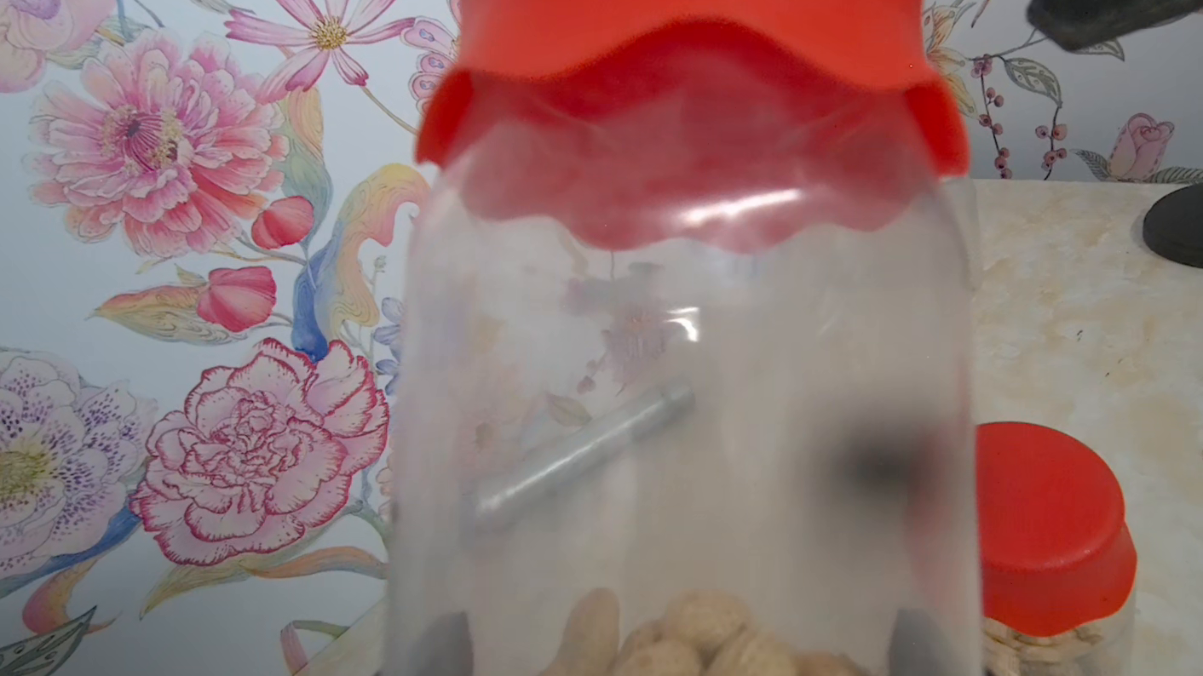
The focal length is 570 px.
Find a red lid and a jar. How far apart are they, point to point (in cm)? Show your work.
Red lid: pixel (1060, 553), depth ≈ 18.3 cm
Jar: pixel (679, 404), depth ≈ 6.9 cm
Difference in the image plane ≈ 13.5 cm
Depth difference = 18.3 − 6.9 = 11.4 cm
Straight-line distance = √(difference in the image plane² + depth difference²) = √(13.5² + 11.4²) = 17.7 cm
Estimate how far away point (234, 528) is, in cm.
39.5
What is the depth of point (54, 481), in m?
0.34
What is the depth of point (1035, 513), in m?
0.20
